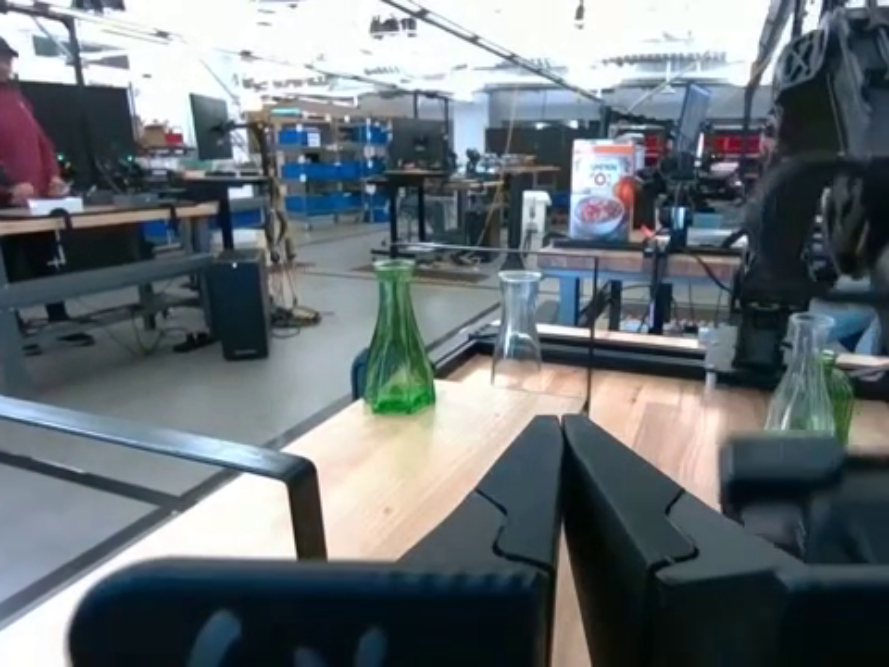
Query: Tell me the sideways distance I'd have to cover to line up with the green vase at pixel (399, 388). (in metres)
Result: left by 0.110
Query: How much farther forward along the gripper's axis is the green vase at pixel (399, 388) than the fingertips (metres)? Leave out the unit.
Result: 0.384
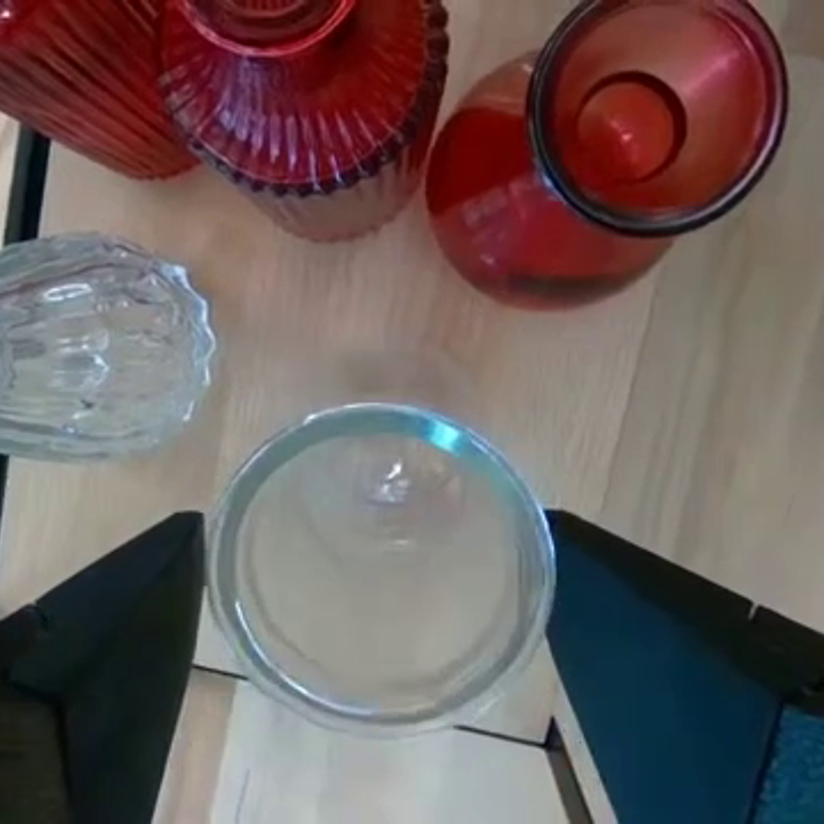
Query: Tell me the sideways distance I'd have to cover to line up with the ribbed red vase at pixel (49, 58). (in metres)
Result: left by 0.059
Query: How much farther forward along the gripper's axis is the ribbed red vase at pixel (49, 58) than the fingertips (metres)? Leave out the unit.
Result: 0.055
